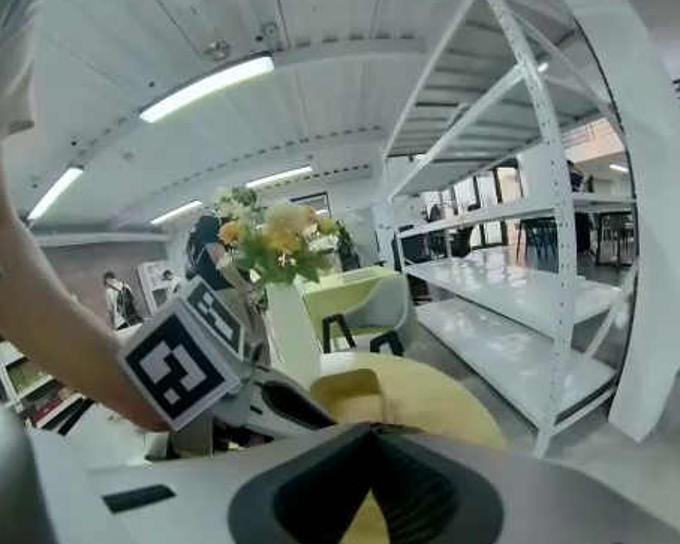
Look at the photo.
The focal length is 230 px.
(1) What depth does the camera see the container @ [349, 390] at?
Solution: About 0.34m
(2) Check the photo: how much farther is the surface at [445, 306] than the surface at [411, 399]?
Solution: About 1.95m
(3) I'm trying to tell which is farther from the camera, the surface at [472, 292] or the surface at [208, 162].
Solution: The surface at [208, 162]
